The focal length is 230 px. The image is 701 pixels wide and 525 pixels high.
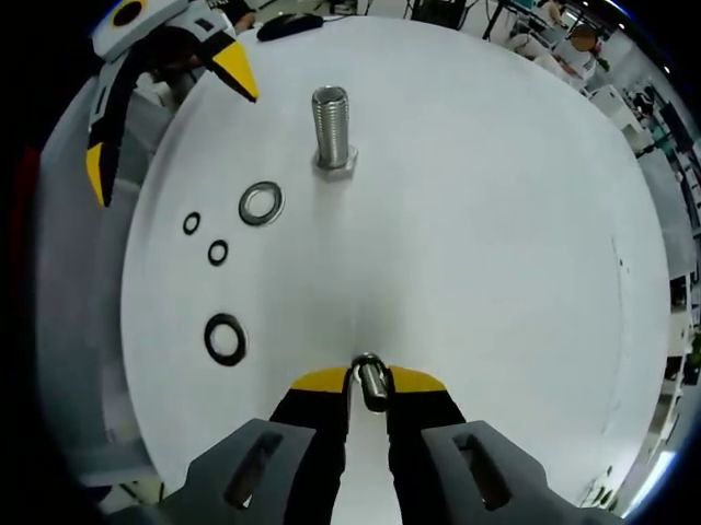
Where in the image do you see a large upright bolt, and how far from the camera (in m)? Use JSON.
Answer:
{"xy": [332, 130], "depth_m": 0.112}

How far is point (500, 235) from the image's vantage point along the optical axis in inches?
5.99

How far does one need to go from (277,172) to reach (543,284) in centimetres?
22.9

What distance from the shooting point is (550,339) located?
13.9 cm

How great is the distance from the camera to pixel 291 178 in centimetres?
15.4

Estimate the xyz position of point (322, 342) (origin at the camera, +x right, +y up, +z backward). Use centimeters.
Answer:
(-2.2, -4.5, -13.5)

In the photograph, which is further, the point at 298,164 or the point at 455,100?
the point at 455,100

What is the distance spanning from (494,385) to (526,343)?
0.041m

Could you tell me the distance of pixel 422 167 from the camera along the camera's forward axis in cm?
16.0

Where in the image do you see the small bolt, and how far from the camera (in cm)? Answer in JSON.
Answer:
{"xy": [371, 377], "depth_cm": 12.4}

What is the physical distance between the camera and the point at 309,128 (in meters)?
0.164

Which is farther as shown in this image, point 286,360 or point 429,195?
point 429,195

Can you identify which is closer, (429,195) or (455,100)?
(429,195)

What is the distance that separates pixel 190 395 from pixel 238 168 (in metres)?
0.181

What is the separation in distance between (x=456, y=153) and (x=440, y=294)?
118 millimetres

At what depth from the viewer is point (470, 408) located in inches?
5.04

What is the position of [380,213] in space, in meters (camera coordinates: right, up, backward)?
(0.015, 0.036, -0.151)

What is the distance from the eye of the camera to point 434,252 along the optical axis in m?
0.148

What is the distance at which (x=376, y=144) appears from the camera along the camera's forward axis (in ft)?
0.532
